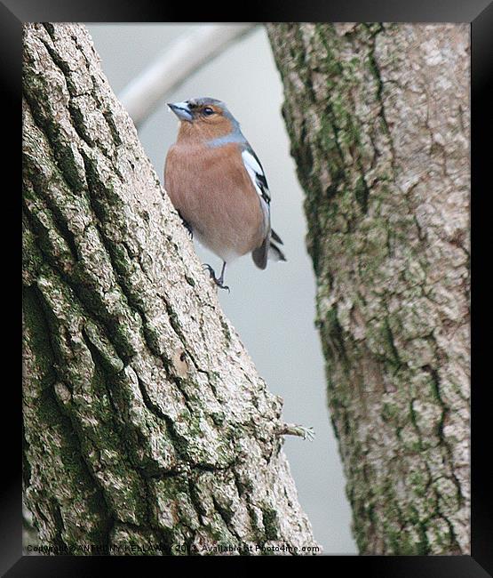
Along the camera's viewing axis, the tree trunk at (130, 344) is 61 cm out.
